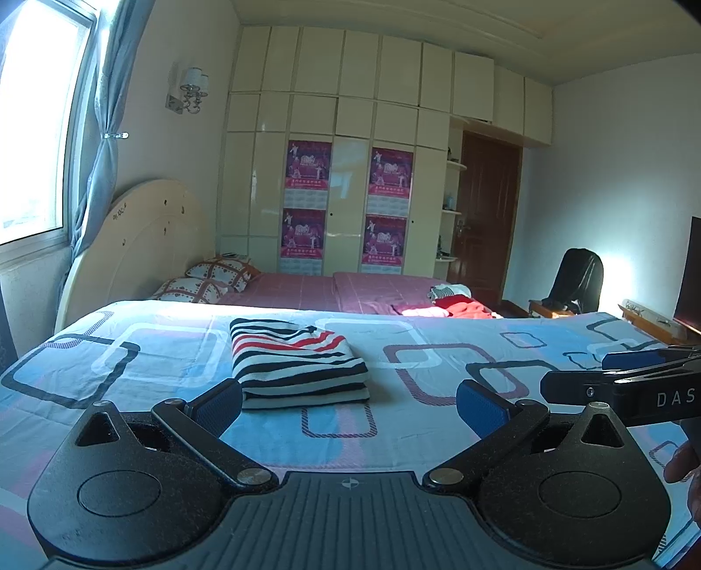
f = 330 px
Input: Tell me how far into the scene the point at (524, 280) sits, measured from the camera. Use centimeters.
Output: 368.2 centimeters
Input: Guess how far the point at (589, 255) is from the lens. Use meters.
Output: 2.487 meters
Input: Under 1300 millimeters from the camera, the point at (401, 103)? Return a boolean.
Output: false
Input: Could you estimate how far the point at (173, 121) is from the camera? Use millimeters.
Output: 1561 millimeters
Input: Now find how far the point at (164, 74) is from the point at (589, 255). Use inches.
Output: 142.9 inches
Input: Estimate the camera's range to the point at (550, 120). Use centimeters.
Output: 286.3 centimeters
